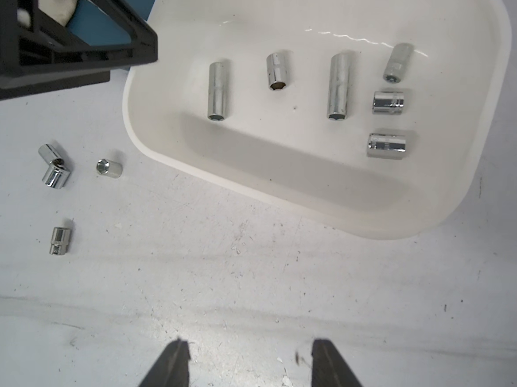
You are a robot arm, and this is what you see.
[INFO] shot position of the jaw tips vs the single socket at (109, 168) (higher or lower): Lower.
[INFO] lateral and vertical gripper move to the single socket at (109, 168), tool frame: 0.144 metres to the left and 0.029 metres down.
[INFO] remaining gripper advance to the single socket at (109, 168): 0.210 metres.
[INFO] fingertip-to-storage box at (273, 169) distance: 0.179 metres.
